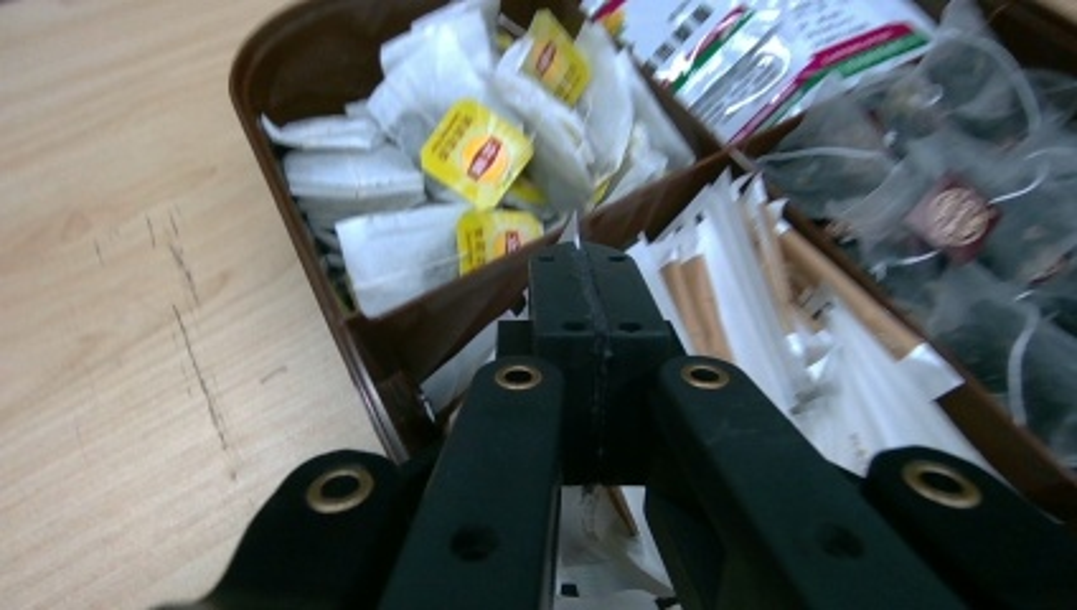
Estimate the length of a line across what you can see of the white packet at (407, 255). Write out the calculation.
True size ≈ 3.2 cm
Endpoints: (350, 270), (455, 244)
Size in the image = √((455 - 350)² + (270 - 244)²) = 108 px
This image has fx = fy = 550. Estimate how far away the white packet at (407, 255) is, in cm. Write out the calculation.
Depth = focal length · true size / size in the image = 550 · 3.2 / 108 = 16.3 cm
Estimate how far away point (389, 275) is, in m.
0.161
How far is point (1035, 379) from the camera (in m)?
0.130
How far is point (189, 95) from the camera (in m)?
0.264
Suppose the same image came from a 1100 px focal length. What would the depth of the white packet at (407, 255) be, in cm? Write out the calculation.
Depth = focal length · true size / size in the image = 1100 · 3.2 / 108 = 32.6 cm
